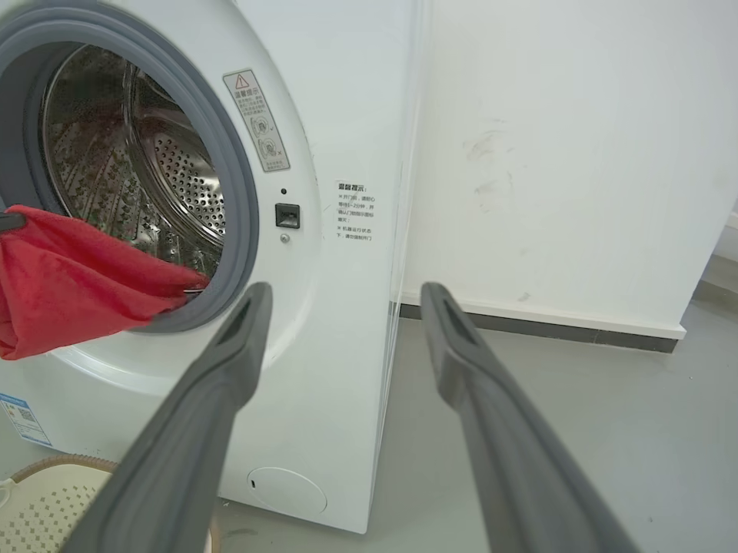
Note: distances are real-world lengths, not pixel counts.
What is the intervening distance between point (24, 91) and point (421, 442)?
2.516 ft

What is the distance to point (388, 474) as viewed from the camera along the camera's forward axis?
2.098 feet

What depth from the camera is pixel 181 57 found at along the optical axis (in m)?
0.288

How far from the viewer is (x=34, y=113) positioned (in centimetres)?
40.2

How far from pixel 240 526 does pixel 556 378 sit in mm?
708

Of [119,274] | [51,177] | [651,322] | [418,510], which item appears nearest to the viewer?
[119,274]

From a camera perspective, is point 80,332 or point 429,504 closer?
point 80,332

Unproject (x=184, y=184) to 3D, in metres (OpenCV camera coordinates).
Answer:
(-0.368, -0.183, 0.723)

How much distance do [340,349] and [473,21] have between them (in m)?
0.699

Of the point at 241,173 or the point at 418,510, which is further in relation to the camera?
the point at 418,510

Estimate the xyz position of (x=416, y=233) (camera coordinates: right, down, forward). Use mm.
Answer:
(113, -107, 937)

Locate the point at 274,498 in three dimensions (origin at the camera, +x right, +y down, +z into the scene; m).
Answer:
(-0.135, 0.314, 0.524)

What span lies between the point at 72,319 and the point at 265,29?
10.65 inches

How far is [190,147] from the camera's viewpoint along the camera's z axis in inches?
27.98

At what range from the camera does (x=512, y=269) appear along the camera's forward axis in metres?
0.934

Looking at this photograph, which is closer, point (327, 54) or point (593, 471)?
point (327, 54)

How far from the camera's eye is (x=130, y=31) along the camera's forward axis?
28.1cm

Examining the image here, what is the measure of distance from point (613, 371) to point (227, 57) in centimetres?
99.2

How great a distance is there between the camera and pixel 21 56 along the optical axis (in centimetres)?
31.3

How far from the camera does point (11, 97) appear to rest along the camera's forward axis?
359 millimetres

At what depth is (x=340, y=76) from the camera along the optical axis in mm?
262

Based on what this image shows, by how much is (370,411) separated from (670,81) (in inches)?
32.44

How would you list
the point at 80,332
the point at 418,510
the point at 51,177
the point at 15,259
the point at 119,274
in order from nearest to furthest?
the point at 15,259 → the point at 80,332 → the point at 119,274 → the point at 51,177 → the point at 418,510
